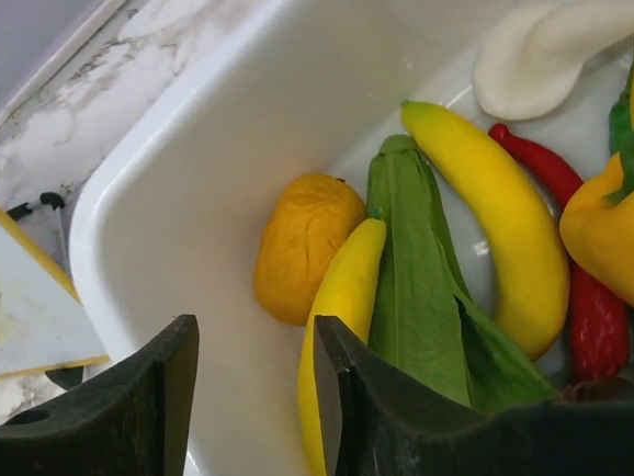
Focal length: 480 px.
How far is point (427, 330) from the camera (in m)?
0.23
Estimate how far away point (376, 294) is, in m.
0.24
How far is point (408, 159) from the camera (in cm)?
25.9
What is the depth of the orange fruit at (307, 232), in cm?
27.7
